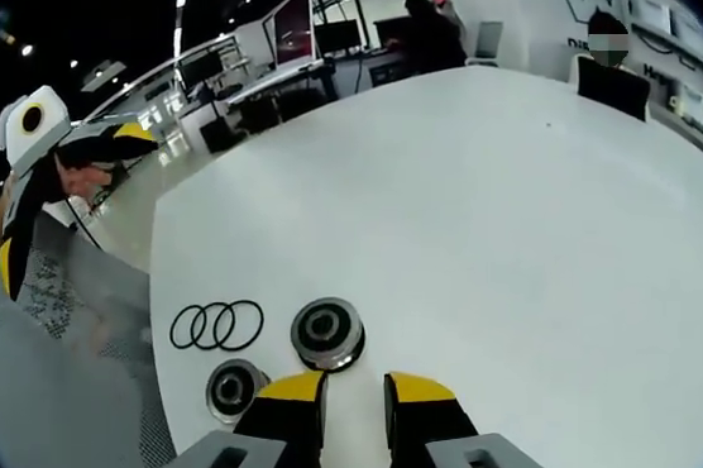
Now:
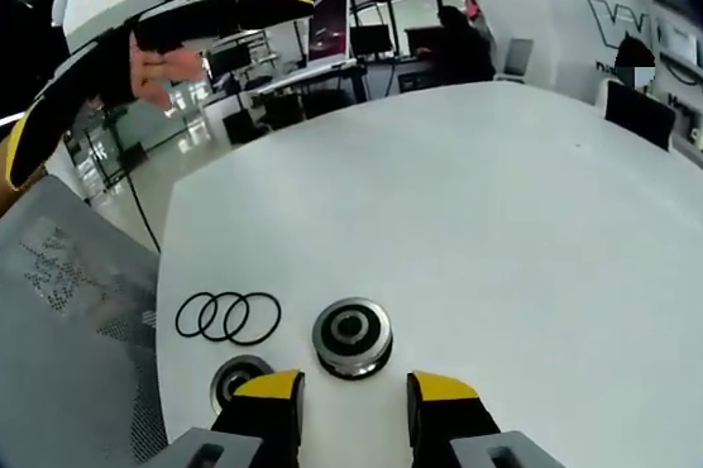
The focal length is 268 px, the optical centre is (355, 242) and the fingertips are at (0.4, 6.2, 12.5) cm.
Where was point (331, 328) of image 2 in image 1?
[306, 327]
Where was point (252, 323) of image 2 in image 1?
[238, 329]
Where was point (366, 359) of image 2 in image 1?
[340, 353]
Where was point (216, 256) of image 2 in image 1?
[202, 269]
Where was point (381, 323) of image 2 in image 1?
[351, 319]
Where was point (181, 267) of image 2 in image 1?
[170, 283]
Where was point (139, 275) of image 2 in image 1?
[131, 294]
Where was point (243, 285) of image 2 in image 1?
[228, 294]
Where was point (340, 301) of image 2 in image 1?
[315, 302]
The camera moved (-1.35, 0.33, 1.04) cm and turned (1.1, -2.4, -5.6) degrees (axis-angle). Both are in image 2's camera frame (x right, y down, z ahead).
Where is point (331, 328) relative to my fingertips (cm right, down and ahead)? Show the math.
Same point in image 1: (306, 327)
Lens distortion: too large to triangulate
Depth by eye ≈ 13.4 cm
Right of the camera ≈ -1.2 cm
Down from the camera ≈ 4.5 cm
Offset = (right, down, depth) - fingertips = (-1.2, 4.5, 13.4) - (0.4, 6.2, 12.5) = (-1.6, -1.7, 0.9) cm
Would the fingertips close on that exact spot? maybe
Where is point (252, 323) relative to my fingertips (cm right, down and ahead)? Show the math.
Same point in image 1: (238, 329)
Lens distortion: too large to triangulate
Depth by eye ≈ 16.8 cm
Right of the camera ≈ -7.1 cm
Down from the camera ≈ 5.5 cm
Offset = (right, down, depth) - fingertips = (-7.1, 5.5, 16.8) - (0.4, 6.2, 12.5) = (-7.5, -0.7, 4.3) cm
Would the fingertips close on that exact spot? no
